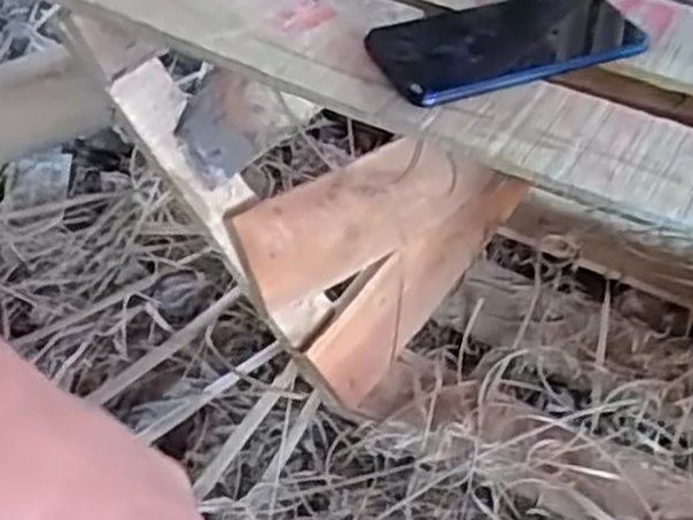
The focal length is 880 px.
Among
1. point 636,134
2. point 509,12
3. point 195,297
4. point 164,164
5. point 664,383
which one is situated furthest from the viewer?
point 195,297

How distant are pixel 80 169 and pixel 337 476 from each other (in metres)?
0.44

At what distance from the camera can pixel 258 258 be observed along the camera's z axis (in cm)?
64.2

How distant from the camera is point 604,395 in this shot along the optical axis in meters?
0.70

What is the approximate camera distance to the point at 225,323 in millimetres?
779

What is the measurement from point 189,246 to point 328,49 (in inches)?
13.99

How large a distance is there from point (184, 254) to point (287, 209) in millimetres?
209

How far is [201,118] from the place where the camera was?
631 mm

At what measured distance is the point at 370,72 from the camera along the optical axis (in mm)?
513

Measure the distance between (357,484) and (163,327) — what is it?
0.742 ft

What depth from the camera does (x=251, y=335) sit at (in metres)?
0.78

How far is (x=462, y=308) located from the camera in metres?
0.77

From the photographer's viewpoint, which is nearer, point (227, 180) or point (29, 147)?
point (227, 180)

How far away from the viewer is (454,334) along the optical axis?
2.489ft

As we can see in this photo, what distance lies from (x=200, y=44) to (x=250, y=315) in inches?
12.43

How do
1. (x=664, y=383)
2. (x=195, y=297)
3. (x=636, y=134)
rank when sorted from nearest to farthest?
1. (x=636, y=134)
2. (x=664, y=383)
3. (x=195, y=297)

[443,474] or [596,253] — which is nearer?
[443,474]

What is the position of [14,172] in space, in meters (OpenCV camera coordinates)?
(-0.332, -0.087, 0.890)

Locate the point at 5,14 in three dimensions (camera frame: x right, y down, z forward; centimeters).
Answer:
(-40.3, -28.9, 105.7)

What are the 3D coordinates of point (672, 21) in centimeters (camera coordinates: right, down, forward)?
(20.3, -14.8, 54.9)

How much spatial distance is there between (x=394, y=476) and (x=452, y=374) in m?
0.11

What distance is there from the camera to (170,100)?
0.62 m

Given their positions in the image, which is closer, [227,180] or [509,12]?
[509,12]
